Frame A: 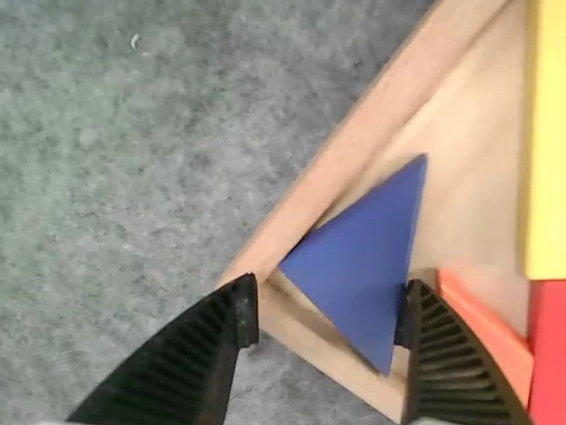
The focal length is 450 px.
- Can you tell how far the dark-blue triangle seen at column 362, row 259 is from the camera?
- 12.5 centimeters
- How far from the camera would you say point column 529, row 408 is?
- 13.3 centimeters
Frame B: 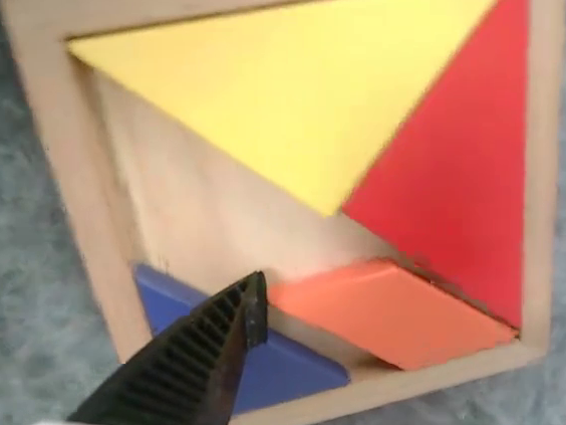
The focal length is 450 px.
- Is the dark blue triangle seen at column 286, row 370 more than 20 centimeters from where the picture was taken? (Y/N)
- N
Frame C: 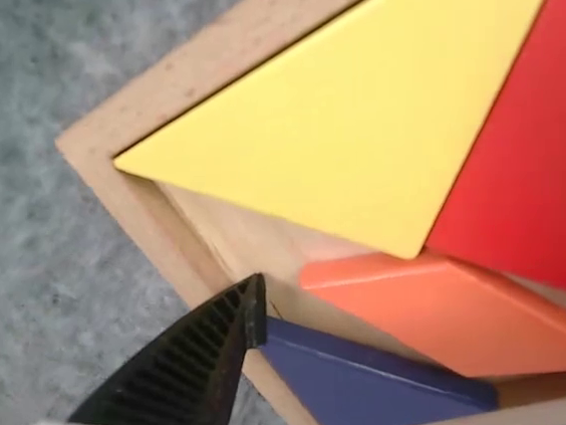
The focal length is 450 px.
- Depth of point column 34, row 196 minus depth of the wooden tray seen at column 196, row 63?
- 3.7 centimeters
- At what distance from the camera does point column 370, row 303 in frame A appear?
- 12.9 centimeters
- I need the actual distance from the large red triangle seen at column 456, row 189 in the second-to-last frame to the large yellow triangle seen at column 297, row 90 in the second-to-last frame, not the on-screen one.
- 4.9 centimeters
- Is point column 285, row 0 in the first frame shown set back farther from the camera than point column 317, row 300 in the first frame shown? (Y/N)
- N
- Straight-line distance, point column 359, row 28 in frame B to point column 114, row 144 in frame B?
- 6.1 centimeters
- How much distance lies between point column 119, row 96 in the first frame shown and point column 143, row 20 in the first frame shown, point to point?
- 2.1 centimeters
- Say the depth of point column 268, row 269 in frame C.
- 11.9 centimeters
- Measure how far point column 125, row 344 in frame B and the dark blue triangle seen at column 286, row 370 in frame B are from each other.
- 4.3 centimeters
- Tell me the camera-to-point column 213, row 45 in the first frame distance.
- 11.4 centimeters
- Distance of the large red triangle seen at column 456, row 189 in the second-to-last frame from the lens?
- 11.5 centimeters
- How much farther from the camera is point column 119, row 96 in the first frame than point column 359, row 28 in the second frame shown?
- 2.4 centimeters
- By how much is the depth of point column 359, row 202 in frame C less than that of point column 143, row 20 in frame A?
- 2.1 centimeters
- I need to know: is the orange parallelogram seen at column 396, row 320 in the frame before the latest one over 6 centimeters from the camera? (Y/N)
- Y
